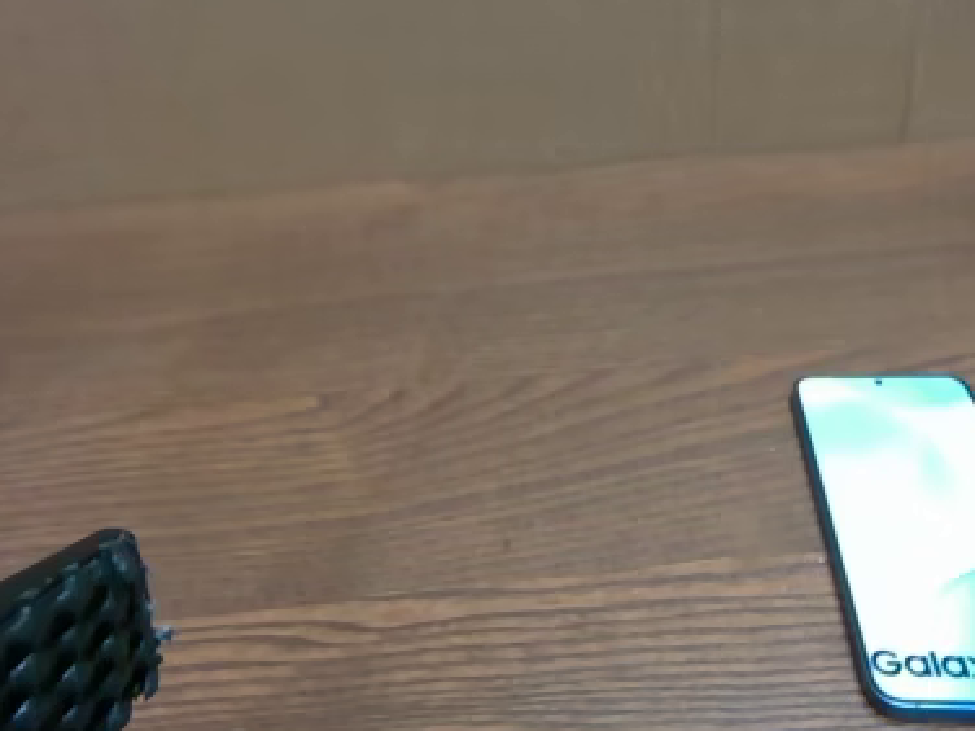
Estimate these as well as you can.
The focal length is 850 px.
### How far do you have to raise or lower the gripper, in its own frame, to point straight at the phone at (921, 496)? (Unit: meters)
down 0.138

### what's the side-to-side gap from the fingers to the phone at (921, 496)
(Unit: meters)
right 0.136

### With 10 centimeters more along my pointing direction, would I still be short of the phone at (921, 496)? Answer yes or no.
Yes.

